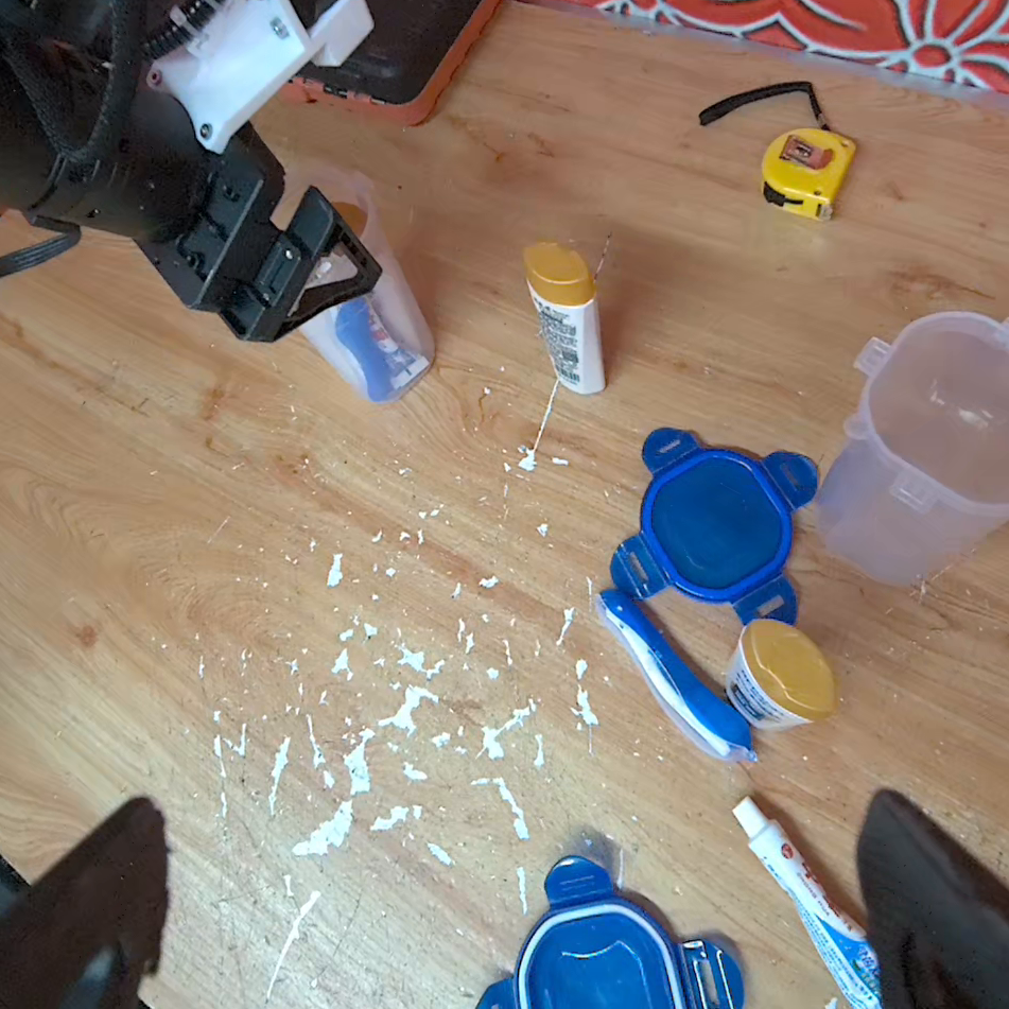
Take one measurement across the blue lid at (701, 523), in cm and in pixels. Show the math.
Physical size ≈ 8.6 cm
Opposite edges: (641, 511), (792, 541)
Size in the image = √((792 − 641)² + (541 − 511)²) = 154 px
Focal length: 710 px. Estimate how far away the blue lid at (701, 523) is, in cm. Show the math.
Distance = focal length × physical size ÷ size in the image = 710 × 8.6 ÷ 154 = 39.6 cm
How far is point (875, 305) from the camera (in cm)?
46.0
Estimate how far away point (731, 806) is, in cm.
36.5
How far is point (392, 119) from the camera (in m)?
0.603
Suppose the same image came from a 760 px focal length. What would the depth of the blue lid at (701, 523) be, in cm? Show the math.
Distance = focal length × physical size ÷ size in the image = 760 × 8.6 ÷ 154 = 42.4 cm
